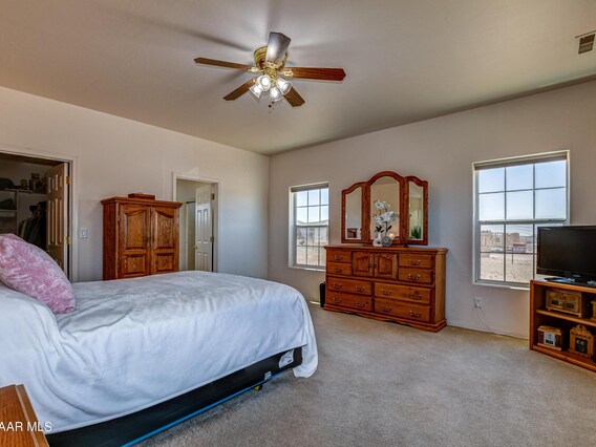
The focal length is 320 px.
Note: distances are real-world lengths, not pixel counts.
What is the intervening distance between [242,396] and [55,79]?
3323 millimetres

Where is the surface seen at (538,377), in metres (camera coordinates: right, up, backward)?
(1.90, -1.21, -2.60)

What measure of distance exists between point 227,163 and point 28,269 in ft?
13.1

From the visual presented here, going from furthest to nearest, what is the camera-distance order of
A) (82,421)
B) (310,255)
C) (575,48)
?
(310,255), (575,48), (82,421)

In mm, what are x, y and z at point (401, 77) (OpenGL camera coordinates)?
(960, 1368, -3016)

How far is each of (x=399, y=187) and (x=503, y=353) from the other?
2211 millimetres

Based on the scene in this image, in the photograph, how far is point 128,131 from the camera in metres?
4.05

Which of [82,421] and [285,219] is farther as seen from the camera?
[285,219]

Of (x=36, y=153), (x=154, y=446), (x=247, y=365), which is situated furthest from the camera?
(x=36, y=153)

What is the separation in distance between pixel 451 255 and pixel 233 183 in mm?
3472

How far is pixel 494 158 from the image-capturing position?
3.73 m

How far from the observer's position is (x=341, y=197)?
16.5 feet

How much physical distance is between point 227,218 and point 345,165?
2.12 meters

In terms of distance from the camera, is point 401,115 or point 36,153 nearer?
point 36,153

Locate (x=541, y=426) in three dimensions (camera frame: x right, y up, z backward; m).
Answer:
(1.43, -1.19, -1.94)

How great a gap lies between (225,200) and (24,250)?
3765mm

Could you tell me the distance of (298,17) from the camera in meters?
2.17

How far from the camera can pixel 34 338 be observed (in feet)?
4.15

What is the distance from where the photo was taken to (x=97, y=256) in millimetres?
3766

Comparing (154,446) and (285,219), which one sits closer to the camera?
(154,446)

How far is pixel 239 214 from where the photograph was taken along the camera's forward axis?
549 centimetres

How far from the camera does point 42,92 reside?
3240mm

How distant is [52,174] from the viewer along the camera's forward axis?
3.94 m
